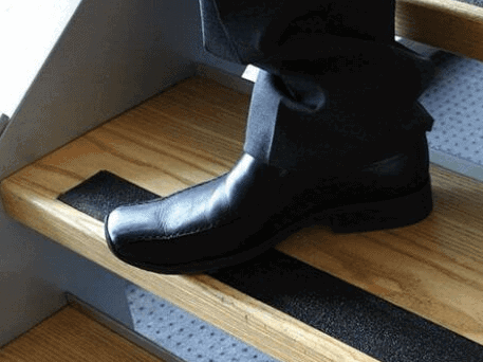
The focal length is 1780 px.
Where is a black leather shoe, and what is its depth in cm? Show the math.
Location: (267, 211)
Opposite edges: (108, 241), (428, 181)
Apparent size = √((428 − 108)² + (241 − 181)²) = 326 px
Actual size ≈ 28.9 cm
Distance = focal length × actual size ÷ apparent size = 1780 × 28.9 ÷ 326 = 157.8 cm
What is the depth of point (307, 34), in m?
1.50
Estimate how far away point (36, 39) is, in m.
1.73
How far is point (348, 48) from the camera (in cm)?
151.6
